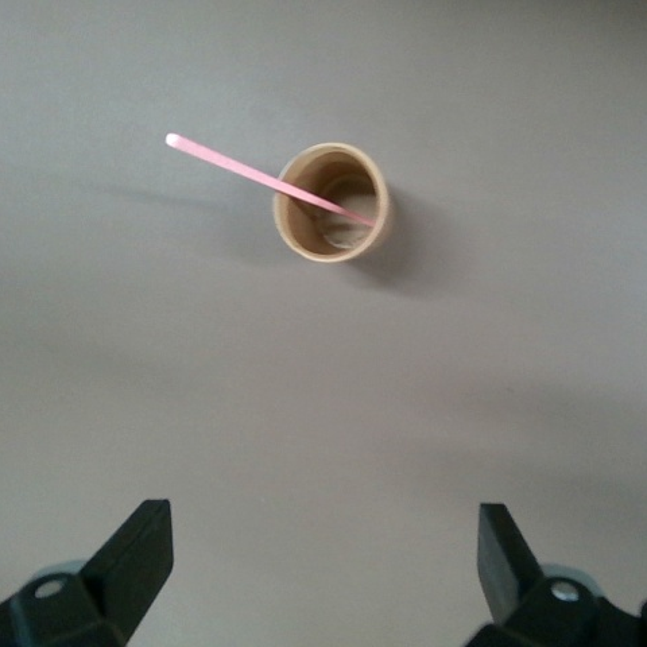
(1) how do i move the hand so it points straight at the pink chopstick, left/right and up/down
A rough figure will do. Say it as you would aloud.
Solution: four centimetres left, thirteen centimetres up
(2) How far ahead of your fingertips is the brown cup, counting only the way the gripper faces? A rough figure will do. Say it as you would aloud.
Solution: twenty-nine centimetres
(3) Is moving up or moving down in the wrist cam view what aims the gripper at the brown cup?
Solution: up
